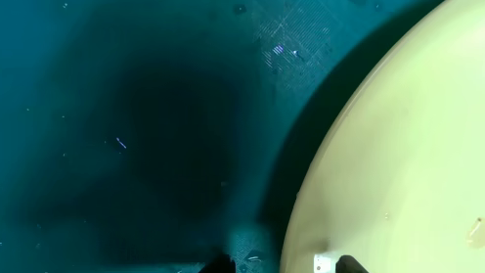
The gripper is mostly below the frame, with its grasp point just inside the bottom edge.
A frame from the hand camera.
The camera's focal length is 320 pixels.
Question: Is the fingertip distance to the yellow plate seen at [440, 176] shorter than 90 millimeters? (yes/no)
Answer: yes

